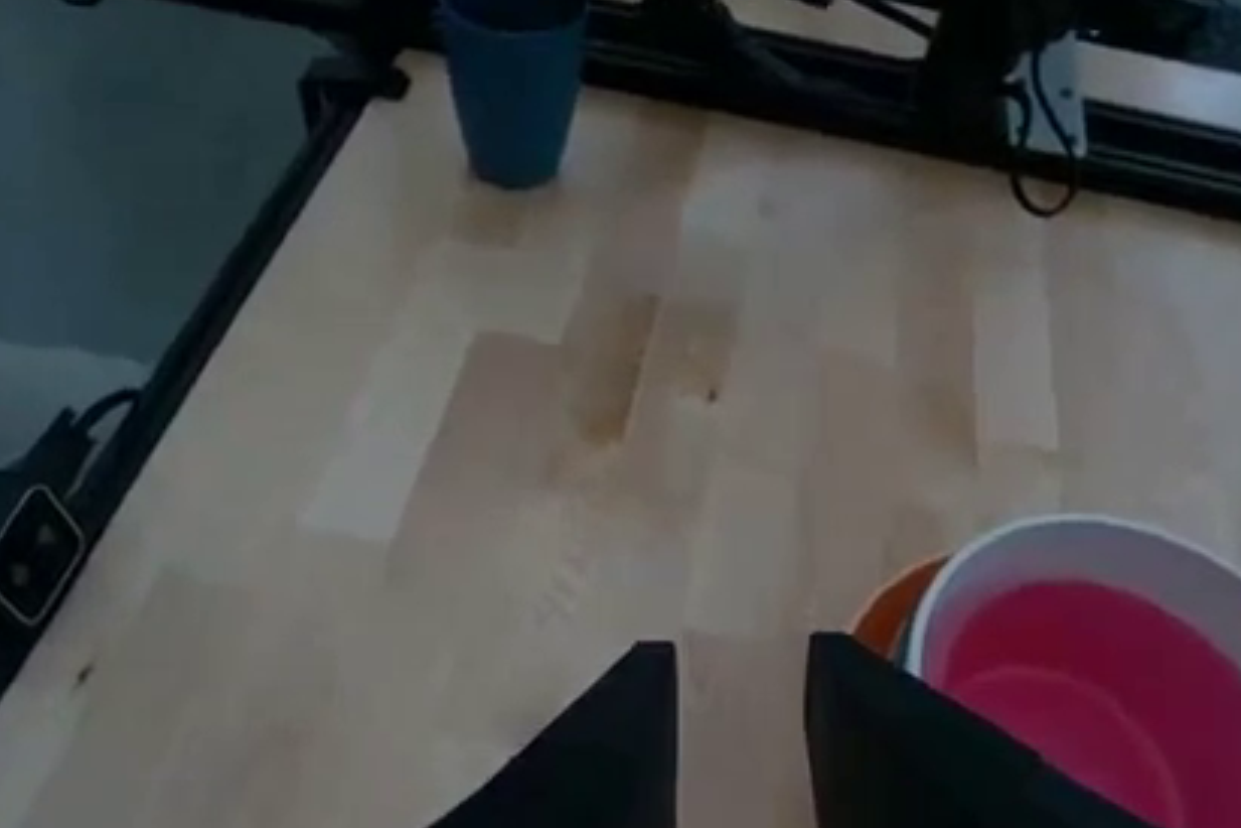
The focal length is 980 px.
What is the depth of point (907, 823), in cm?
7.3
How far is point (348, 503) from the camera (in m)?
0.440
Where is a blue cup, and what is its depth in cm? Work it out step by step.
Location: (517, 137)
Edges: (451, 74), (578, 74)
Span in pixels = 578 − 451 = 127 px
Real span ≈ 6.8 cm
Distance from the camera = focal length × real span / span in pixels = 980 × 6.8 / 127 = 52.5 cm
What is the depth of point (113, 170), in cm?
165.6
